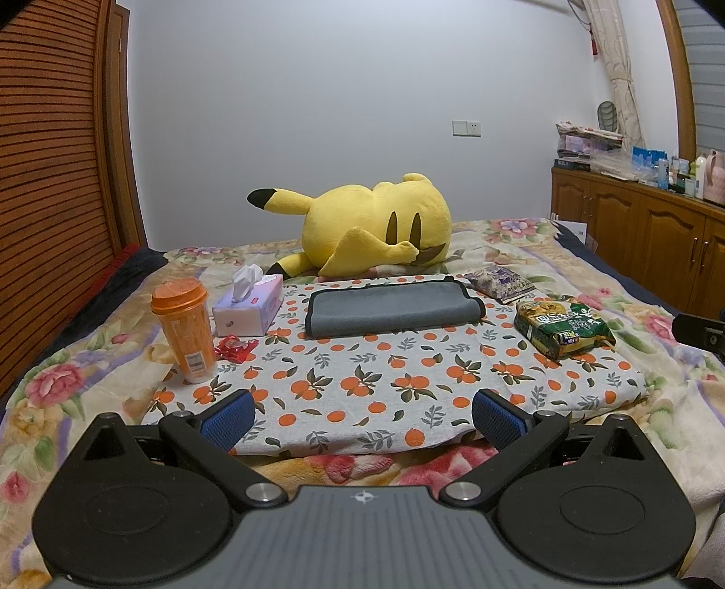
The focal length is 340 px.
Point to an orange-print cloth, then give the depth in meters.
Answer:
[375,386], 0.420 meters

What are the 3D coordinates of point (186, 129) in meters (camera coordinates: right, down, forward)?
(-1.021, -0.979, 1.617)

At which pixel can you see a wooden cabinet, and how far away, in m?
[643, 231], 1.121 m

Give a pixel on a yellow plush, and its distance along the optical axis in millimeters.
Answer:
(375, 224), 826 millimeters

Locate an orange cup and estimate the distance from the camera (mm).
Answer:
[184, 324], 398 mm

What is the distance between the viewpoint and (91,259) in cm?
72.9

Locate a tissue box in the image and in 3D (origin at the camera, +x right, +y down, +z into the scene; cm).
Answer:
[249,306], at (-18.9, 1.8, 54.2)

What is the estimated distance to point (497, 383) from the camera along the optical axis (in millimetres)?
404

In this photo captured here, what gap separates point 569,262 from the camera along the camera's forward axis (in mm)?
874

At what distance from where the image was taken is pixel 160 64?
1.415 metres

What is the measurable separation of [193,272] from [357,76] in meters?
1.419

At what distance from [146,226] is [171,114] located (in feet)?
2.379

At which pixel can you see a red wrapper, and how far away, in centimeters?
(234,348), 50.1 centimeters

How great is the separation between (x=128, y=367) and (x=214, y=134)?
1.628 meters

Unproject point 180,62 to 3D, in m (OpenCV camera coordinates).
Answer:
(-1.073, -1.394, 1.437)

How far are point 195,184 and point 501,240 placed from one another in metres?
1.672

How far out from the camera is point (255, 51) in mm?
1480

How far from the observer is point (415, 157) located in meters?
1.802

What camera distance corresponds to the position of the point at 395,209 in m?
0.834

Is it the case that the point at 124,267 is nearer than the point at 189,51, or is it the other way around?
the point at 124,267

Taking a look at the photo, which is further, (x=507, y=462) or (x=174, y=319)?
(x=174, y=319)

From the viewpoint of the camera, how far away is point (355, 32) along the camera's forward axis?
148.7cm

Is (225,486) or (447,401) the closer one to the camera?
(225,486)
